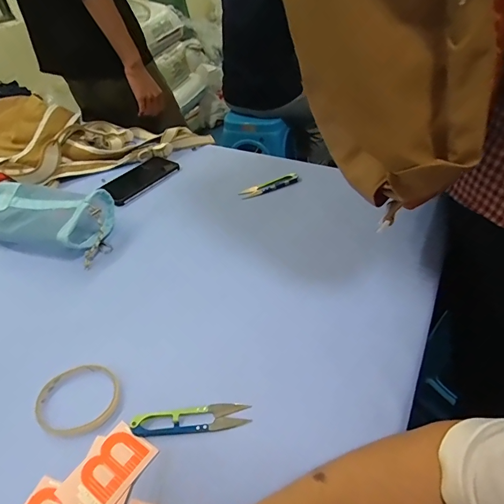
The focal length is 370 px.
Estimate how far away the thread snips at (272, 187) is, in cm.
70.1
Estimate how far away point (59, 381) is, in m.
0.40
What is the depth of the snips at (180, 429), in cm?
38.0
